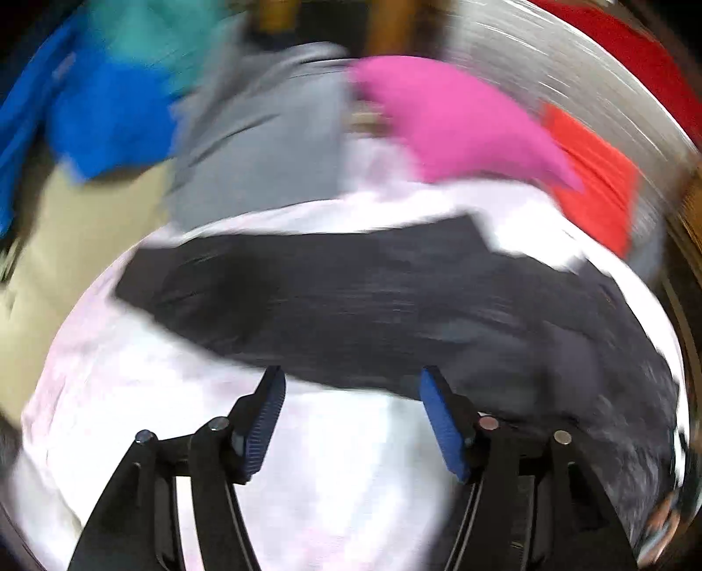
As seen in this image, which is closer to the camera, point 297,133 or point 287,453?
point 287,453

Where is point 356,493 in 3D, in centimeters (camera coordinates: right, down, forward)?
(0.4, 13.9, 15.7)

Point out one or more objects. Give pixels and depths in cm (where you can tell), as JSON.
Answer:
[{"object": "pink pillow", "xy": [452, 123], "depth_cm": 26.9}, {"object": "red pillow", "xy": [592, 175]}, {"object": "black quilted jacket", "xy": [395, 307], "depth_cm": 21.1}, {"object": "white bedspread", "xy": [175, 395], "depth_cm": 17.8}]

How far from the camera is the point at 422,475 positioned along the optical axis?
16.7 cm

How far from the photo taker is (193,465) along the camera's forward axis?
51mm

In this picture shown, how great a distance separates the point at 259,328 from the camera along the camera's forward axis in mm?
208

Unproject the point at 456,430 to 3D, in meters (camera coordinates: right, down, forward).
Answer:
(0.032, 0.040, 0.070)

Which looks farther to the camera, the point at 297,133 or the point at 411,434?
the point at 297,133

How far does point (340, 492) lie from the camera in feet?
0.514

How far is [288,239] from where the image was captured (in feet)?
0.880

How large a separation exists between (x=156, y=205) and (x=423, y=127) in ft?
1.184

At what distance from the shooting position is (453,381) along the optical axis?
0.170 meters

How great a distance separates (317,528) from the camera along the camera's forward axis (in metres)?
0.138

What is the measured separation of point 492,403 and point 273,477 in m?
0.168

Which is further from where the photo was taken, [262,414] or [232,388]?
[232,388]

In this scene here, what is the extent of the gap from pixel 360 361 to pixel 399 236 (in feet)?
0.421

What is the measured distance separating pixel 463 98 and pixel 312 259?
1.019 ft

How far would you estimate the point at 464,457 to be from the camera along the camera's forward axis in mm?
63
